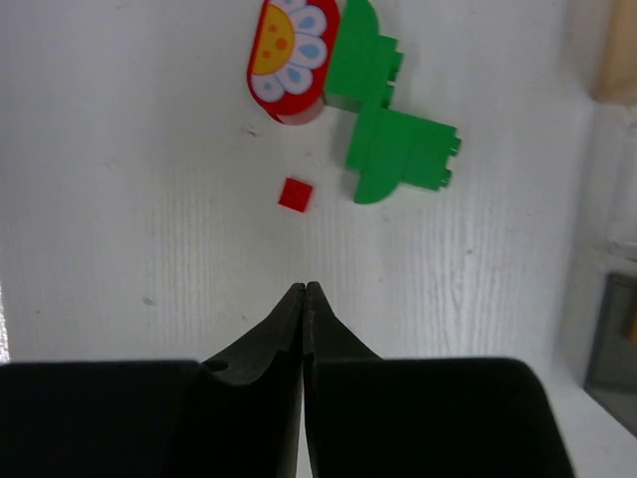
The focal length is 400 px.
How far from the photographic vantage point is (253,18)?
0.21 meters

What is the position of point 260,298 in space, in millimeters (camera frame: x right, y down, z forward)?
(-36, 34, 235)

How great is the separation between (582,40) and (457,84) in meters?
0.07

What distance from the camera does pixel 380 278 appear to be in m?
0.23

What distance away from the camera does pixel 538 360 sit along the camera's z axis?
0.23 m

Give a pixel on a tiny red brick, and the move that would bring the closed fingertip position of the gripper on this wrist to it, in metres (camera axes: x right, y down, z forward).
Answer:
[294,194], offset (-0.010, -0.046, 0.073)

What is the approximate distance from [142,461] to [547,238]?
238mm

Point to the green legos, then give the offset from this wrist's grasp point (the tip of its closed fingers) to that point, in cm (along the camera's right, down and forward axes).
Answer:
(388, 139), offset (3.8, -6.8, 3.9)

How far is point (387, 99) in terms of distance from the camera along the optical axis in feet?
0.63

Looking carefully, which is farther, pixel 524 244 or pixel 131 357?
pixel 131 357

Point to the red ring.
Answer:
[292,60]

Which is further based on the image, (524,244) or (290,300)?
(524,244)

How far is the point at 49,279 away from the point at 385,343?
0.693 feet

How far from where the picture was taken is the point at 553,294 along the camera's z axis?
223mm

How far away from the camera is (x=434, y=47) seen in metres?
0.21

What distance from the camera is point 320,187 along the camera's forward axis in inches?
8.82

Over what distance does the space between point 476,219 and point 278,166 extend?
4.55 inches

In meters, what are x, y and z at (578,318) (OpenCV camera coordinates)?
(0.149, 0.044, 0.224)

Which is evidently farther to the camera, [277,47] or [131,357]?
[131,357]

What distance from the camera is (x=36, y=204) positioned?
0.777 feet
